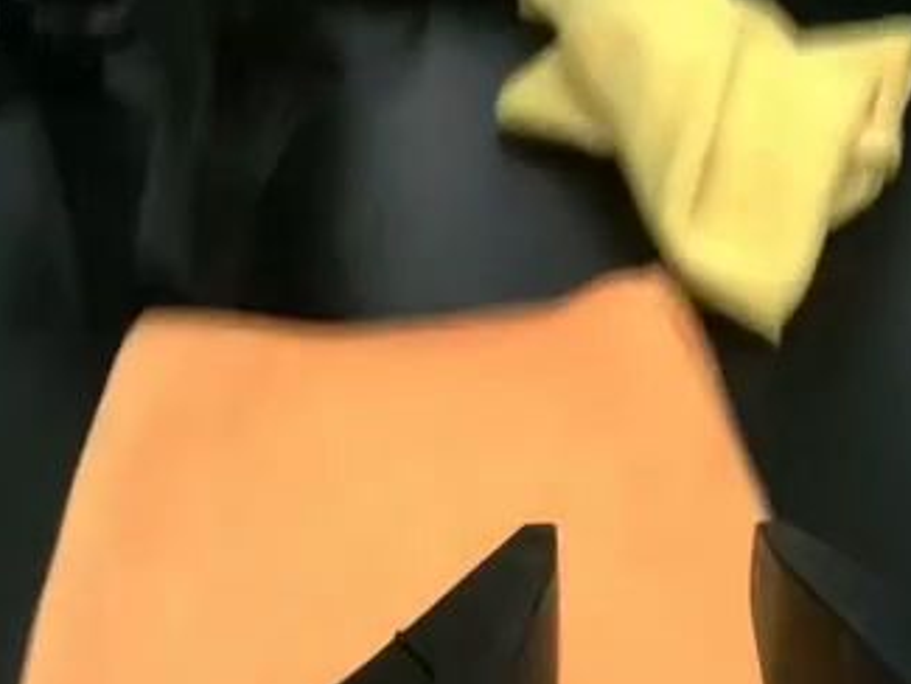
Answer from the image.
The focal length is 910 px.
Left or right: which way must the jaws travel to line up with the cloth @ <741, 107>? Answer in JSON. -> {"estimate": "right"}
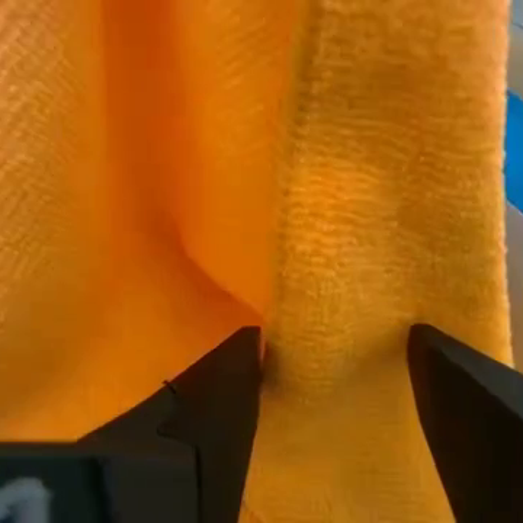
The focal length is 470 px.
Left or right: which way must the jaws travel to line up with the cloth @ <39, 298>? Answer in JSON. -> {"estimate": "left"}
